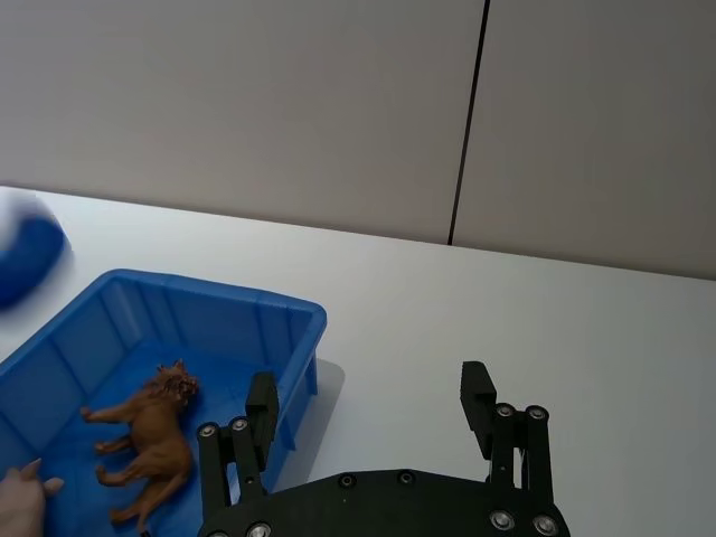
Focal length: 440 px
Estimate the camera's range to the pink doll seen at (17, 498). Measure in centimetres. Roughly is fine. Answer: About 24 cm from the camera.
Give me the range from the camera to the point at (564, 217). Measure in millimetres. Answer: About 445 mm from the camera.
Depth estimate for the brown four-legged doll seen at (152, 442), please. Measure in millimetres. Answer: The depth is 274 mm.
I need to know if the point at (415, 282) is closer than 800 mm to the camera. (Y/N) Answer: Y
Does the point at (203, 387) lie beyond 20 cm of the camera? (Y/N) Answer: Y
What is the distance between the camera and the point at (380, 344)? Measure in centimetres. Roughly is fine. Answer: 37 cm from the camera.
